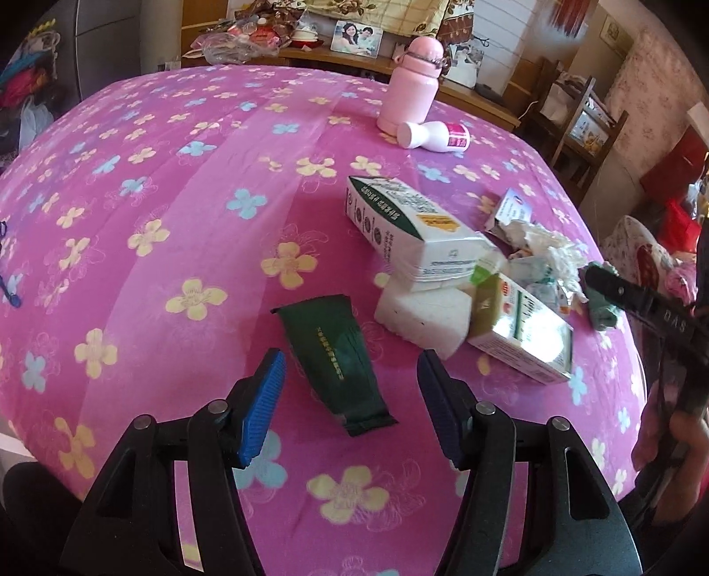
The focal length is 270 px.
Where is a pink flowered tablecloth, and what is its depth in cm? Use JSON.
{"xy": [186, 186], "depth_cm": 22.2}
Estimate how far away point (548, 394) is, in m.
0.18
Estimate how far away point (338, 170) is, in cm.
27.6
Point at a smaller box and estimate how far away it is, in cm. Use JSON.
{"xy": [523, 332], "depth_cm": 16.3}
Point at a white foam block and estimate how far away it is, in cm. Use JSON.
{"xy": [421, 315], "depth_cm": 15.4}
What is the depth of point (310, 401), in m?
0.15
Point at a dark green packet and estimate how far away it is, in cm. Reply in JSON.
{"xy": [337, 355], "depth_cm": 13.5}
